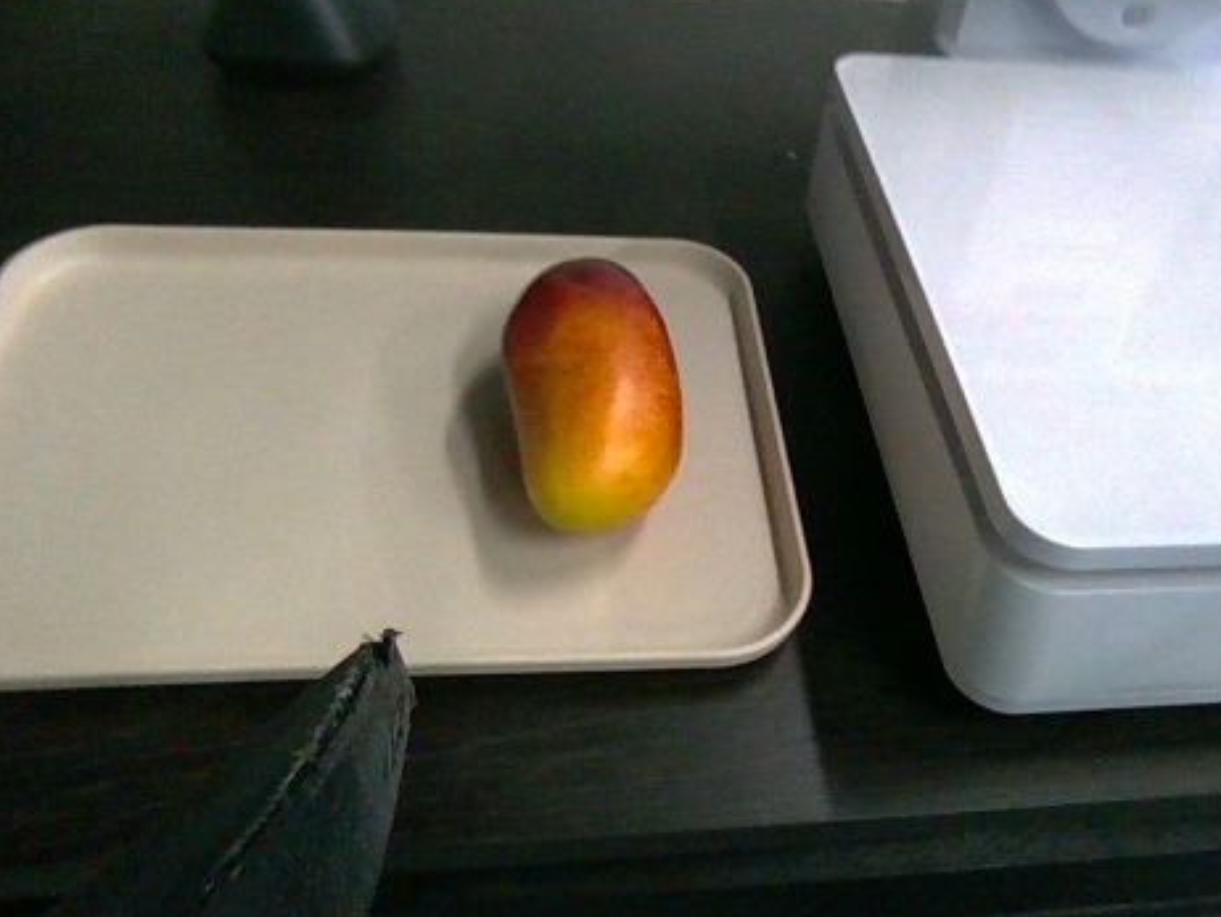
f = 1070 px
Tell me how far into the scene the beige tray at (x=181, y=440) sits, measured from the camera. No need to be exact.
38 centimetres, roughly.
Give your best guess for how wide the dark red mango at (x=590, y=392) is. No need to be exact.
Approximately 6 centimetres.
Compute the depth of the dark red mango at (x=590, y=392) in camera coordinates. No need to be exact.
35 centimetres.
